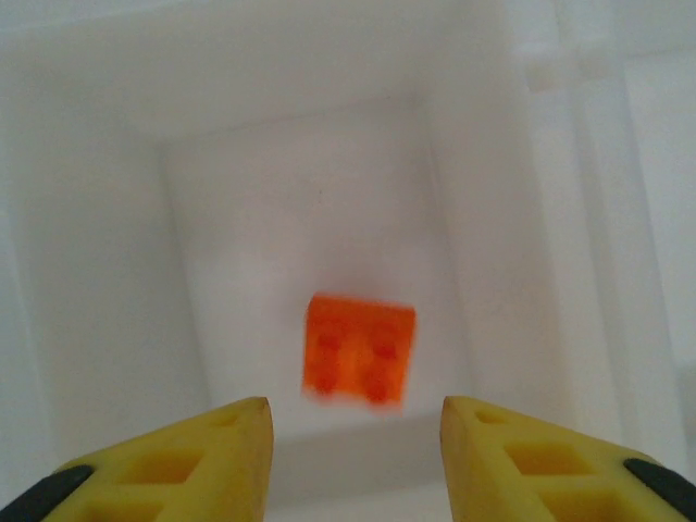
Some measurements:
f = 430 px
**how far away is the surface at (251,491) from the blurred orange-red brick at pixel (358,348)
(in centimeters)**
Roughly 5.4 cm.

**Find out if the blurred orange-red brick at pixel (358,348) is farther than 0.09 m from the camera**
Yes.

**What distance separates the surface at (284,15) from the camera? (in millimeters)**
Roughly 85 mm.

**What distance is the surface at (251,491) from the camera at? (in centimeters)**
Roughly 7.9 cm.

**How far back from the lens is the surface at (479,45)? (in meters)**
Roughly 0.091 m.

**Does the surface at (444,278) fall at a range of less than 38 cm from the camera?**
Yes.

